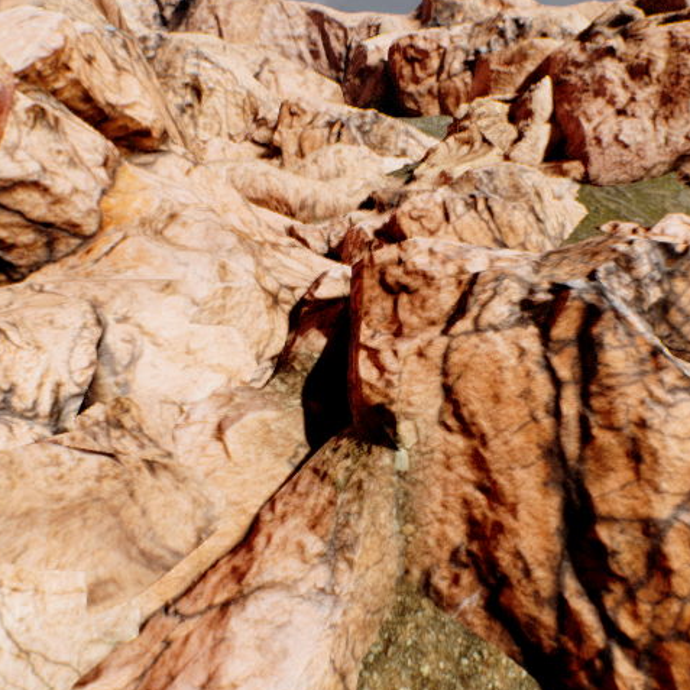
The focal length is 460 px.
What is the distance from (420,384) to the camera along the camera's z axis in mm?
9658

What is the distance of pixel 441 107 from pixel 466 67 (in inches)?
248

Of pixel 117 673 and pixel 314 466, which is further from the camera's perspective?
pixel 314 466

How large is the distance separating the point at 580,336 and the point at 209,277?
31.3 ft

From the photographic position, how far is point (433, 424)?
9394 mm

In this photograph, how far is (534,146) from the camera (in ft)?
66.4

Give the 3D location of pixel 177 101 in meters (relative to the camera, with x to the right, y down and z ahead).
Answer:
(-17.17, -24.99, 49.78)

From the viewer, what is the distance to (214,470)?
34.1ft

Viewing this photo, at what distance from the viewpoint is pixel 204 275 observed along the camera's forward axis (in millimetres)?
13055

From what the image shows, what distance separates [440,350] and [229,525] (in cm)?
582

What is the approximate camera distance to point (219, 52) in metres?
53.8

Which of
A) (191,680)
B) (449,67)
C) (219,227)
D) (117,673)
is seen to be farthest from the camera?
(449,67)

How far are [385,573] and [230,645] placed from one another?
303 centimetres

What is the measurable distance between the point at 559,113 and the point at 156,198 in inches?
693

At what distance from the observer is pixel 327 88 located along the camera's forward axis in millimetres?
69586

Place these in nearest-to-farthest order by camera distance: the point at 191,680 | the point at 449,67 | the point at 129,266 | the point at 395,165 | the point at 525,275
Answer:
the point at 191,680
the point at 525,275
the point at 129,266
the point at 395,165
the point at 449,67

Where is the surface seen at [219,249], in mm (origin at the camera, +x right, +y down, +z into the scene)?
(-3798, -2893, 14447)

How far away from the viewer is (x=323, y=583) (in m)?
8.22

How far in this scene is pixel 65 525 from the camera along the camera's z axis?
8.16 meters

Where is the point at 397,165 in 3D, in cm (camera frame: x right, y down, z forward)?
(286, -967, 2526)

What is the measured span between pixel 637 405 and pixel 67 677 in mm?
10568

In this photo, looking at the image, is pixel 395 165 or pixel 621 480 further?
pixel 395 165

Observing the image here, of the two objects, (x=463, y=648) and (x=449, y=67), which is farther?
(x=449, y=67)
